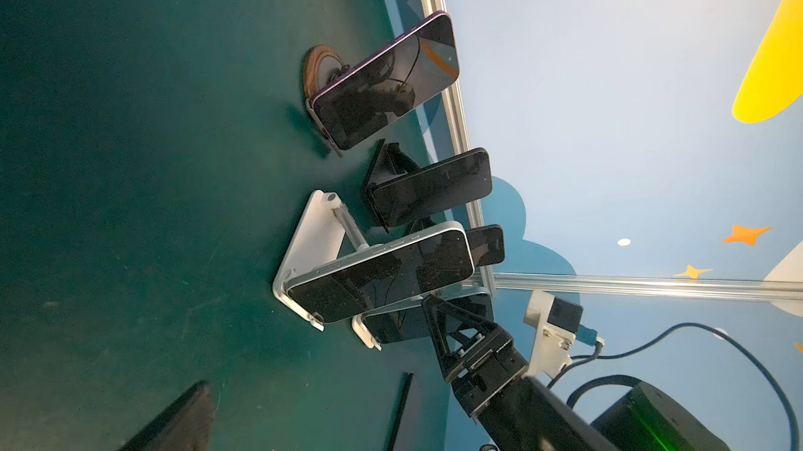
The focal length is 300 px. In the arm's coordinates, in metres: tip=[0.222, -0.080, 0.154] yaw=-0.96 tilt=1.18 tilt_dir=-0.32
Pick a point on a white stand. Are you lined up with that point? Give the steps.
White stand: pixel (328, 222)
Going straight down, the gripper lands at: (131, 325)
Gap right in the image ~ 0.163 m
Gap up in the image ~ 0.060 m
Image right, in the arm's axes = (cos(yaw), sin(yaw)) = (cos(-0.96), sin(-0.96)) = (0.574, -0.819)
Image up, in the arm's axes = (-sin(yaw), cos(yaw)) = (0.819, 0.574)
Move = gap right * image right + gap up * image up = 0.163 * (0.574, -0.819) + 0.060 * (0.819, 0.574) = (0.143, -0.099) m
New position = tip + move = (0.222, -0.080) + (0.143, -0.099) = (0.365, -0.179) m
Distance to move = sqrt(0.143**2 + (-0.099)**2) = 0.174 m
Lined up (within 0.02 m)? 0.174 >= 0.02, so no
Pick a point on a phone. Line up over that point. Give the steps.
Phone: pixel (412, 69)
Going straight down, the gripper lands at: (131, 325)
Gap right in the image ~ 0.162 m
Gap up in the image ~ 0.188 m
Image right, in the arm's axes = (cos(yaw), sin(yaw)) = (cos(-0.96), sin(-0.96)) = (0.574, -0.819)
Image up, in the arm's axes = (-sin(yaw), cos(yaw)) = (0.819, 0.574)
Move = gap right * image right + gap up * image up = 0.162 * (0.574, -0.819) + 0.188 * (0.819, 0.574) = (0.247, -0.025) m
New position = tip + move = (0.222, -0.080) + (0.247, -0.025) = (0.469, -0.105) m
Distance to move = sqrt(0.247**2 + (-0.025)**2) = 0.248 m
Lined up to begin with (within 0.02 m)? 0.248 >= 0.02, so no
